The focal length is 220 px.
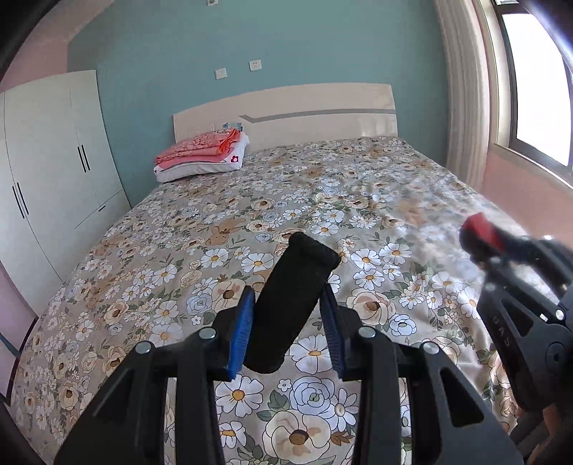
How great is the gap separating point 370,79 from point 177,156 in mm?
1534

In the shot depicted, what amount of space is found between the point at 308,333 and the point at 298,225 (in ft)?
1.20

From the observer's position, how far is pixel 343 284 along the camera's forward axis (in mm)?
427

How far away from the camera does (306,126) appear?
1.47 m

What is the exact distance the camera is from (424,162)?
39.94 inches

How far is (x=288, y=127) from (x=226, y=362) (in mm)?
1660

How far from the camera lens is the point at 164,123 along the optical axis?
1516mm

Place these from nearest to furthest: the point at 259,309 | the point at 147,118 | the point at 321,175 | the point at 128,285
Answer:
the point at 259,309, the point at 128,285, the point at 321,175, the point at 147,118

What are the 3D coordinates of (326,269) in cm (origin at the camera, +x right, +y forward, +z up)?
(2.0, 11.3, -1.7)

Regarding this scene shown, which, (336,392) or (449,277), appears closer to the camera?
(336,392)

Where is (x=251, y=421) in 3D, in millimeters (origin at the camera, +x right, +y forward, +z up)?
(-51, 222, -255)

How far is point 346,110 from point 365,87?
0.891 feet

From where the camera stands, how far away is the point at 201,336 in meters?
0.07

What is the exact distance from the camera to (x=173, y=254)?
2.019ft

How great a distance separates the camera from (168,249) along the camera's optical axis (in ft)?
2.11

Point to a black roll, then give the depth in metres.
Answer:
(292, 300), 0.113 metres

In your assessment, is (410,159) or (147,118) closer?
(410,159)

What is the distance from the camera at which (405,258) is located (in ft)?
1.50
